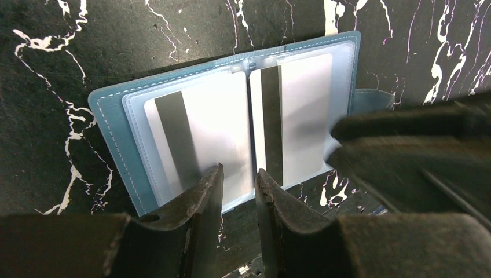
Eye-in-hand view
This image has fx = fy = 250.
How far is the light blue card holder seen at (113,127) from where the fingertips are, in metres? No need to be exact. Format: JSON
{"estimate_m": 0.07}
